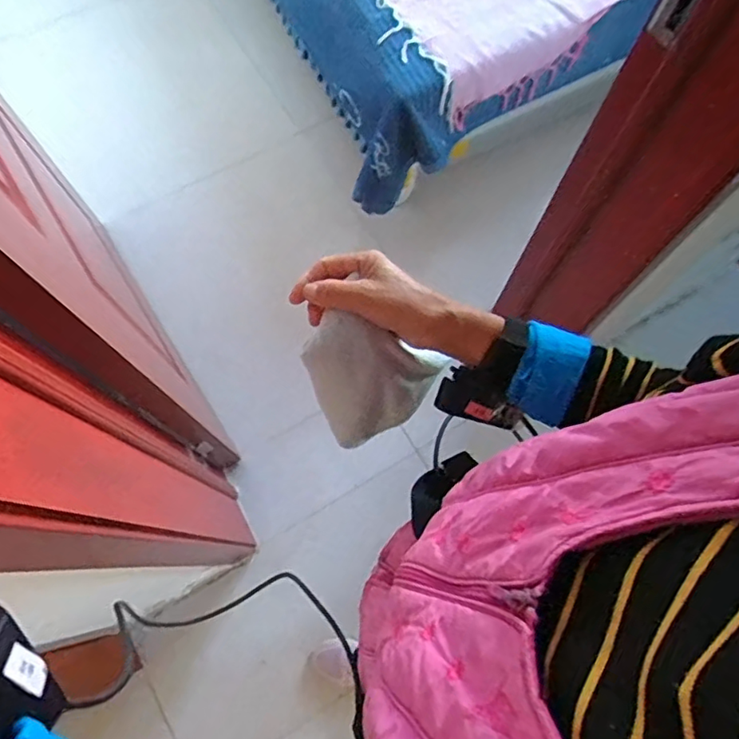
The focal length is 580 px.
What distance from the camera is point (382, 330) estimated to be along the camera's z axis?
0.493 meters

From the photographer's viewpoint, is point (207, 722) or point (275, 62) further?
point (275, 62)

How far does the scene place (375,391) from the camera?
0.517 metres

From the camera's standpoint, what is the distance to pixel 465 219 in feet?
5.392

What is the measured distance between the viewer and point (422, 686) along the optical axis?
0.279 m

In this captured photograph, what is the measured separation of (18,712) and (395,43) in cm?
142.9

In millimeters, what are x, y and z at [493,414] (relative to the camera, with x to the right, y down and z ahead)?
(107, 39, 499)

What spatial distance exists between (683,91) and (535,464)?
0.674 m

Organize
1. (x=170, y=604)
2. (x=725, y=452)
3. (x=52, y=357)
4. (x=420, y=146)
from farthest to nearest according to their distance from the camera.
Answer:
(x=420, y=146)
(x=170, y=604)
(x=52, y=357)
(x=725, y=452)

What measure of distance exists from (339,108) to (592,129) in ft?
2.873

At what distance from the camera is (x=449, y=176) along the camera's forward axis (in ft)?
4.961

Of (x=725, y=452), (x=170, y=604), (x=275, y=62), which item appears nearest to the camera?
(x=725, y=452)

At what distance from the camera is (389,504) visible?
4.687 ft

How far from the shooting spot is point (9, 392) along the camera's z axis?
48.5 cm

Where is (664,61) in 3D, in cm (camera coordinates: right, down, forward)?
(35.7, -37.3, 70.4)

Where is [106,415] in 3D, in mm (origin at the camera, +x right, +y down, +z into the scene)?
(-318, 56, 703)

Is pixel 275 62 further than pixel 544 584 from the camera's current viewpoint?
Yes

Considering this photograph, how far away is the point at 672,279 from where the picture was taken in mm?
1543

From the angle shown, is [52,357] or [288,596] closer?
[52,357]

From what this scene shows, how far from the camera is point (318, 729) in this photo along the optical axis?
127.6cm

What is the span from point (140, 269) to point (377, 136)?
29.88 inches

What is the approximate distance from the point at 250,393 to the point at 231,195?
0.566 meters

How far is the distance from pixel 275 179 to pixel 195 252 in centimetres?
30.9
